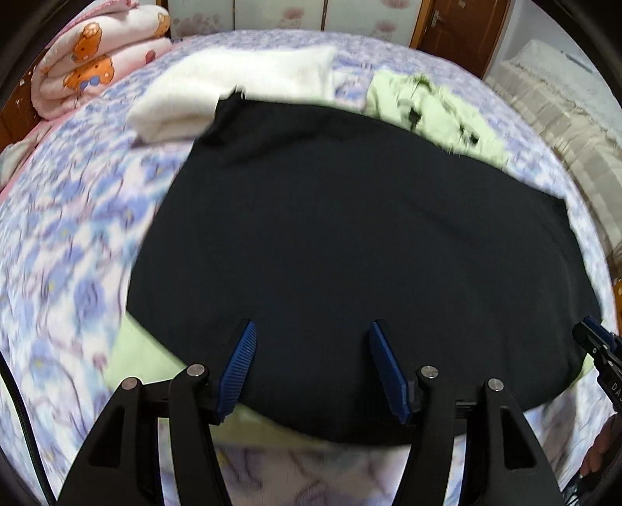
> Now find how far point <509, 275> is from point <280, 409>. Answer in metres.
0.209
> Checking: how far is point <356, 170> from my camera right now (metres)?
0.190
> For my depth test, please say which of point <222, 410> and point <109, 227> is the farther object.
point <109, 227>
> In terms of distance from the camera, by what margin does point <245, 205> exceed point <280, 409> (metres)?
0.058
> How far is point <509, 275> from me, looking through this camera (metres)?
0.158
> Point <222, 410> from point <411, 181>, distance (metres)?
0.211
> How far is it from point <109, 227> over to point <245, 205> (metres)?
0.147
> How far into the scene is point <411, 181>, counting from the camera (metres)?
0.191
